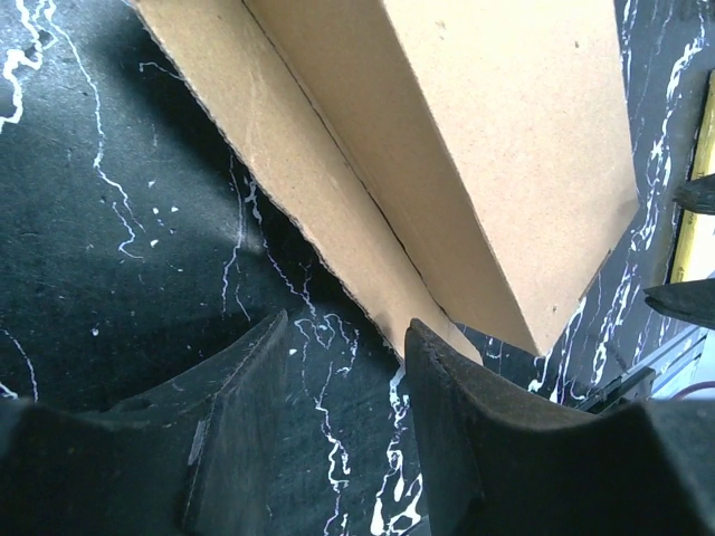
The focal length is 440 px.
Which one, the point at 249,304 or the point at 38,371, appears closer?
the point at 38,371

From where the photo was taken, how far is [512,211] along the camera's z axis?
0.140 m

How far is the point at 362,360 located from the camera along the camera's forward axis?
191 millimetres

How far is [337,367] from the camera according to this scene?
18.3cm

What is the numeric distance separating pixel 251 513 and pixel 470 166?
103 millimetres

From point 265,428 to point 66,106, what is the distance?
0.094m

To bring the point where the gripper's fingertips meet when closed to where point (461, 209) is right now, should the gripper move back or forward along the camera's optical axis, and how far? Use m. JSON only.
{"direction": "back", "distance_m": 0.018}

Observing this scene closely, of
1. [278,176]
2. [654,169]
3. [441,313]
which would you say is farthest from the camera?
[654,169]

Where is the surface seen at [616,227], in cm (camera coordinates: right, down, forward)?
(11.9, -2.0, 19.4)

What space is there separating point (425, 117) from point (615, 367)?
396 millimetres

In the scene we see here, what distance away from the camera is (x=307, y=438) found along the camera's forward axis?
0.600 feet

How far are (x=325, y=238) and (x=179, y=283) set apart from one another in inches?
1.83

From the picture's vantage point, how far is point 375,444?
21.3 cm

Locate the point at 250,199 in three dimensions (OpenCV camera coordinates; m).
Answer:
(-0.032, -0.023, 0.140)

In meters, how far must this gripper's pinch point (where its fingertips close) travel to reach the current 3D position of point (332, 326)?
0.027

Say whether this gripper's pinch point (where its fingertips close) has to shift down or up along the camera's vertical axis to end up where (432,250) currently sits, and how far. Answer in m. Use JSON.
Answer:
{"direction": "up", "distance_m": 0.026}

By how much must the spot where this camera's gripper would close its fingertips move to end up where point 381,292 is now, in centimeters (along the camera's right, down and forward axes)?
(1.3, -1.1, 0.7)

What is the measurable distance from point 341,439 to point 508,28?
6.61 inches

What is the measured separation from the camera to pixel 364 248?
0.491 ft

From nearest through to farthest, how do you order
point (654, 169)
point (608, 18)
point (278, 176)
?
point (278, 176), point (608, 18), point (654, 169)

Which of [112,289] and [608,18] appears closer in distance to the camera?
[112,289]

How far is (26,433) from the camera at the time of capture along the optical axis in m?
0.035

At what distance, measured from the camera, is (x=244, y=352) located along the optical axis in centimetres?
10.6

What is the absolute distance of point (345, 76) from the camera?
116 millimetres

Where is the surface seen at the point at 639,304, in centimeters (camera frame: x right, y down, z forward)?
(26.9, 3.1, 40.3)

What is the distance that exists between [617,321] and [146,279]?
0.387 m

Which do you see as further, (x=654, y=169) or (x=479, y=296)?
(x=654, y=169)
